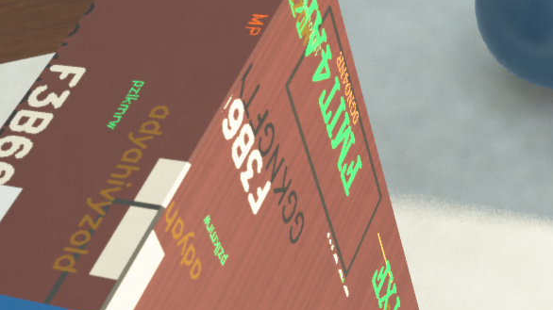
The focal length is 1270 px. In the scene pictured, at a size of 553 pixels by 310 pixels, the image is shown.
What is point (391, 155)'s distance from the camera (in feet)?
1.79

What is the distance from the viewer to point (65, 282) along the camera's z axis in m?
0.28

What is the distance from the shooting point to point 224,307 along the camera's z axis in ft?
1.07

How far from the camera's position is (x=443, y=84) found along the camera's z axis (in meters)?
0.57

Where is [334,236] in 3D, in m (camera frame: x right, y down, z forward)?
(0.018, 0.025, 0.386)

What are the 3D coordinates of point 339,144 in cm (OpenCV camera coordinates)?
(1.9, -0.3, 38.1)

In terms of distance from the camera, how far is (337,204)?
0.39 metres

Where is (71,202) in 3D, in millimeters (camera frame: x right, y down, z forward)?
(-49, 11, 301)

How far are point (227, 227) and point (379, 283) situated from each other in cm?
11.7

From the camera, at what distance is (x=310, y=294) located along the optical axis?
0.38m

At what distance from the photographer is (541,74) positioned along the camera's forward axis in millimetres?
520

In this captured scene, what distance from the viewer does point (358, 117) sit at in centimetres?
39.2

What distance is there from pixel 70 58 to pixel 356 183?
0.10m

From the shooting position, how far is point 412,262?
0.50 meters
